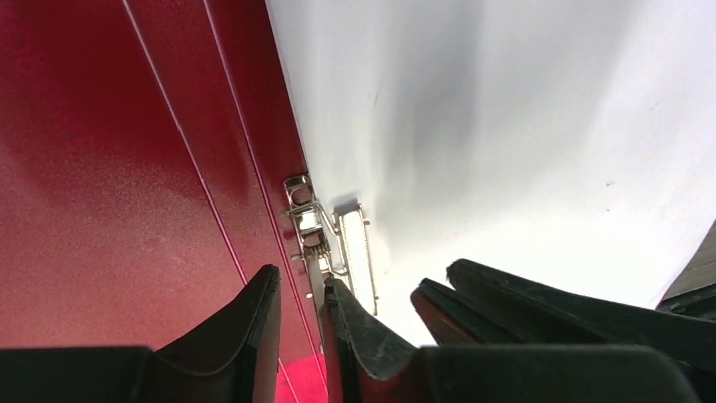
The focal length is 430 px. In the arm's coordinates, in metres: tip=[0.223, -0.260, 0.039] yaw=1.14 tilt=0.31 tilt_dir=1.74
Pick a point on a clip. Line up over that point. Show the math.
Clip: pixel (309, 222)
Where the gripper would land: (285, 234)
Error right in the image ≈ 0.009 m
Error up in the image ≈ 0.006 m
Image right, in the arm's axes = (cos(yaw), sin(yaw)) = (cos(1.14), sin(1.14)) = (0.418, 0.909)
Image up, in the arm's axes = (-sin(yaw), cos(yaw)) = (-0.909, 0.418)
Move = error right * image right + error up * image up = 0.009 * (0.418, 0.909) + 0.006 * (-0.909, 0.418) = (-0.002, 0.011) m
Goal = tip + move = (0.223, -0.260) + (-0.002, 0.011) = (0.221, -0.249) m
Length of the move = sqrt((-0.002)^2 + 0.011^2) = 0.011 m
Lined up already (within 0.02 m)? 0.011 < 0.02, so yes
